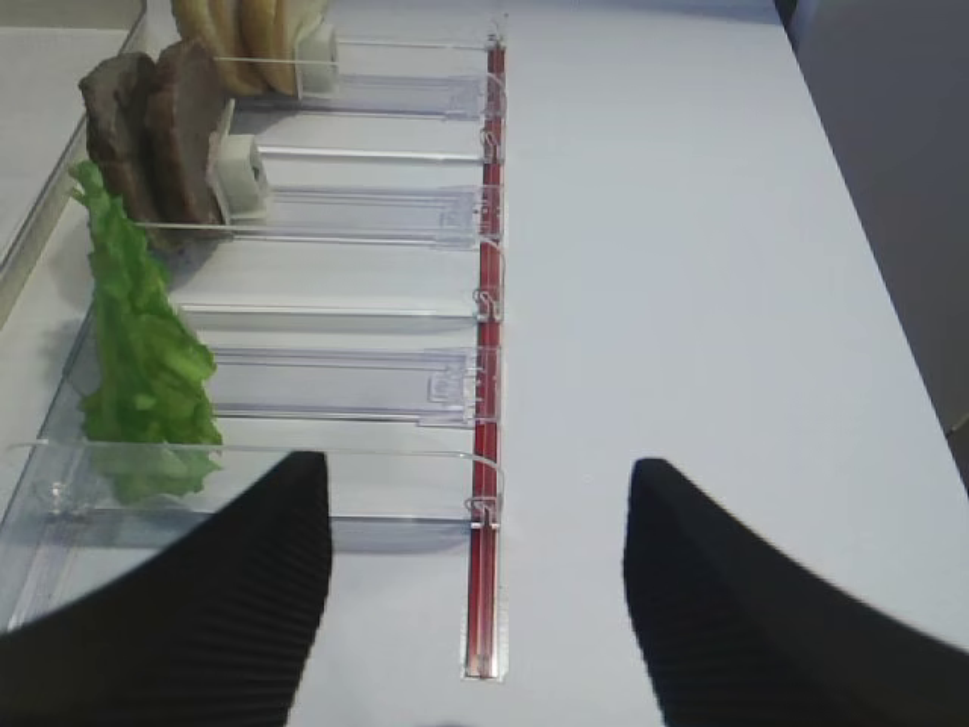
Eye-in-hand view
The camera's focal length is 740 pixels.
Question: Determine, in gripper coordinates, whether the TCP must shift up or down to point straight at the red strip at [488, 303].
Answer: Down.

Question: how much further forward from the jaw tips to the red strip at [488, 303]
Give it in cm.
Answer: Roughly 24.2 cm.

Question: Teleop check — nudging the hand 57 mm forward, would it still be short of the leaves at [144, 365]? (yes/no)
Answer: Yes.

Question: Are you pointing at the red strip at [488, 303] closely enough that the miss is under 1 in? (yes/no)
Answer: No.

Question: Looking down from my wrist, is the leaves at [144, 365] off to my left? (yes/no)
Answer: Yes.

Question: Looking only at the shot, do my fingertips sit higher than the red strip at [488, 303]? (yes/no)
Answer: No.

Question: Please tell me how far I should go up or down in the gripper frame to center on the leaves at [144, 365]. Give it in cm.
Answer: 3.5 cm down.

